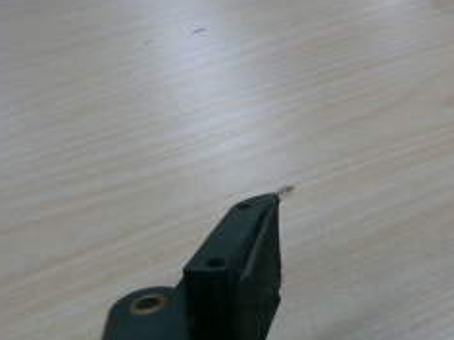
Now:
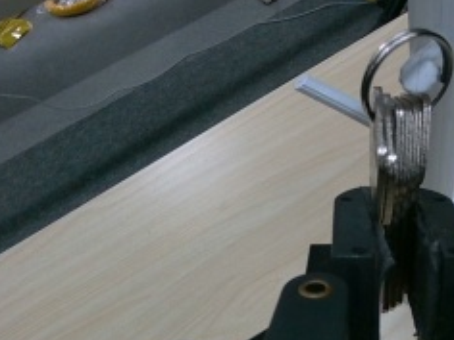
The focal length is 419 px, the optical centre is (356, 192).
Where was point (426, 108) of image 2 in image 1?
moved
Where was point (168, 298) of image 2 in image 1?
out of view
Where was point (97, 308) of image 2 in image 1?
out of view
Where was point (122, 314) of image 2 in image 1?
out of view
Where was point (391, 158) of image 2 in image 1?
out of view
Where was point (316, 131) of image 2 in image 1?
out of view
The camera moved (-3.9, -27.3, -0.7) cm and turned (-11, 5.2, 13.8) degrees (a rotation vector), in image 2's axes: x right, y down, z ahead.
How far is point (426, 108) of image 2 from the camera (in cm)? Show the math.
Match in image 1: it moved, so can't triangulate
Depth ~ 9.2 cm
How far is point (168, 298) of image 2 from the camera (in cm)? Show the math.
Match in image 1: out of view, so can't triangulate
Depth ~ 29.3 cm
